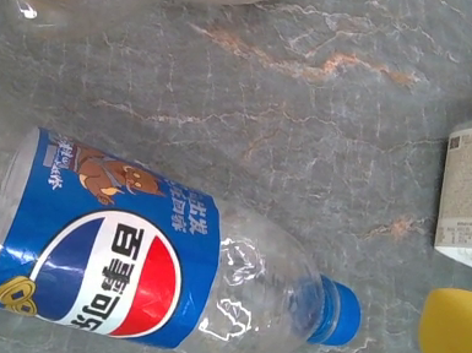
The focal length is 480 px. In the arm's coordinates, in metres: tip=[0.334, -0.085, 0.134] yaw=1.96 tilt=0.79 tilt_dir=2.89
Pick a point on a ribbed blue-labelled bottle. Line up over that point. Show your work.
Ribbed blue-labelled bottle: at (95, 254)
Where the gripper would land: (71, 271)
Offset right in the image ~ 0.007 m
Offset up in the image ~ 0.005 m
Image right, in the arm's axes = (cos(yaw), sin(yaw)) = (cos(1.96), sin(1.96)) = (-0.379, 0.925)
Image up, in the arm's axes = (-sin(yaw), cos(yaw)) = (-0.925, -0.379)
Move = offset right * image right + offset up * image up = 0.007 * (-0.379, 0.925) + 0.005 * (-0.925, -0.379) = (-0.007, 0.005) m
Goal = tip + move = (0.334, -0.085) + (-0.007, 0.005) = (0.327, -0.080) m
Length of the move = sqrt((-0.007)**2 + 0.005**2) = 0.009 m
Lined up to begin with (within 0.02 m)? 0.009 < 0.02, so yes
